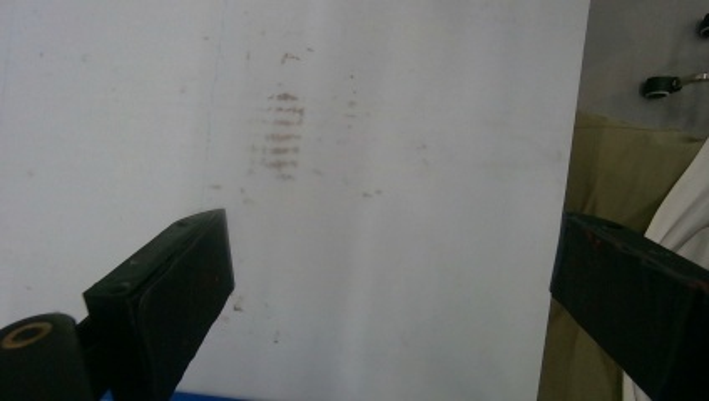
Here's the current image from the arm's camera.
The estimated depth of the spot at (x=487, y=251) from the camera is 30.5 centimeters.
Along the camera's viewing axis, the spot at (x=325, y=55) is 30.6 centimeters out.
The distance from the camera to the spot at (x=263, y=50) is 30.6 centimeters.
